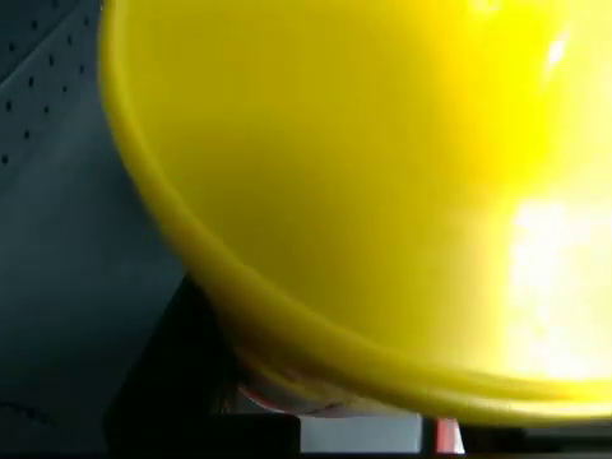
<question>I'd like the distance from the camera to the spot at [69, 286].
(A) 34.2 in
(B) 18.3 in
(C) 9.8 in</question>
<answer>(C) 9.8 in</answer>
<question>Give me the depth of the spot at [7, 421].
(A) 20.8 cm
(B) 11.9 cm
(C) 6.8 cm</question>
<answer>(A) 20.8 cm</answer>
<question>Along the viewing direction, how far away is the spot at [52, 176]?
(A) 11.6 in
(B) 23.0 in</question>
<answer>(A) 11.6 in</answer>
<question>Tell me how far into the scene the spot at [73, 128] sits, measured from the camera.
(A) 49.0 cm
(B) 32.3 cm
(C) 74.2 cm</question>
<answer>(B) 32.3 cm</answer>
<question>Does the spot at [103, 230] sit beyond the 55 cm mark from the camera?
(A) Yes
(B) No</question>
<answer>(B) No</answer>
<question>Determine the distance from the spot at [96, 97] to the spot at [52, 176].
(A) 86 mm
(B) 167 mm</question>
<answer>(A) 86 mm</answer>
